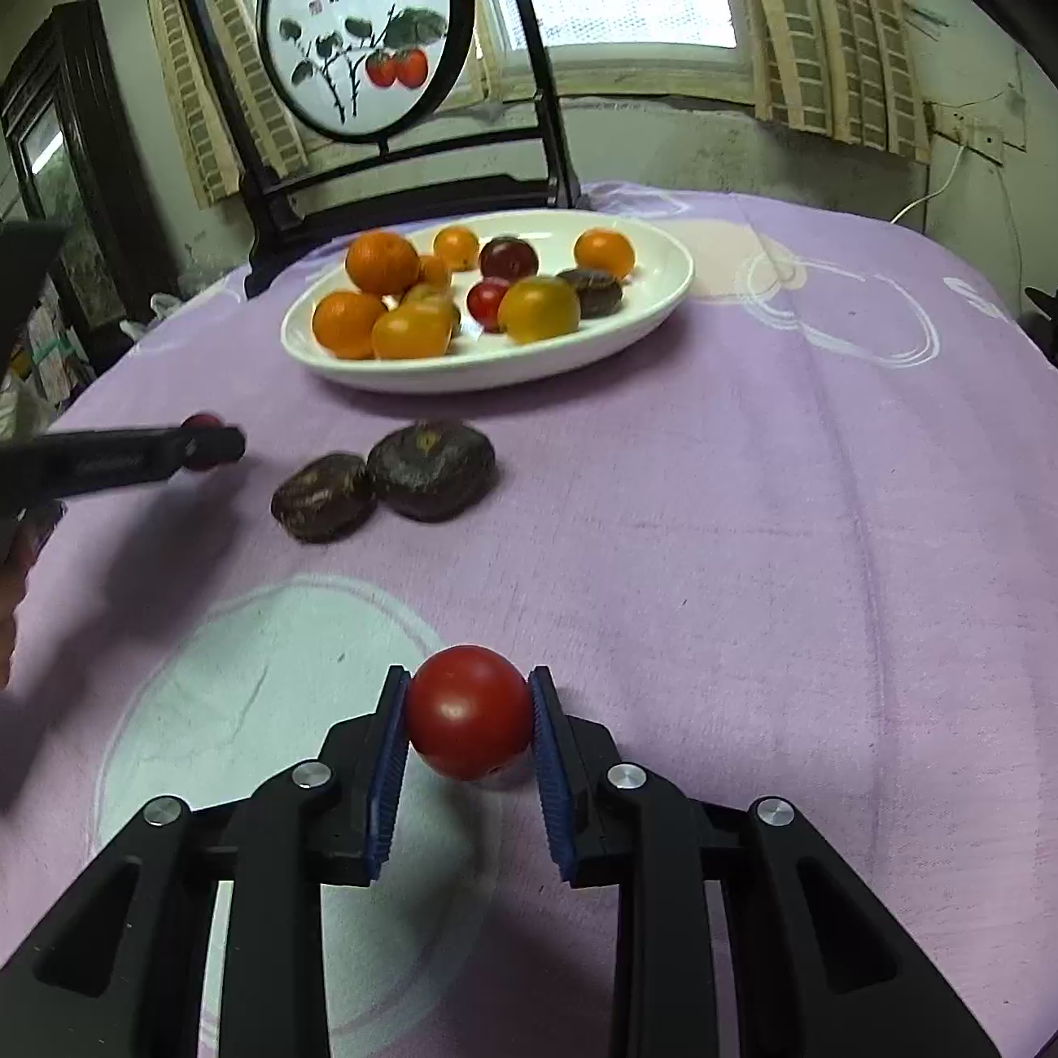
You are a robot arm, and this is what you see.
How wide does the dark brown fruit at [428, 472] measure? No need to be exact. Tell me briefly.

That'd be about 5 cm.

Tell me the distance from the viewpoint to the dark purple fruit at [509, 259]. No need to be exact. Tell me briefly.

Close to 27 cm.

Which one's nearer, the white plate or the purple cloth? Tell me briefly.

The purple cloth is nearer the lens.

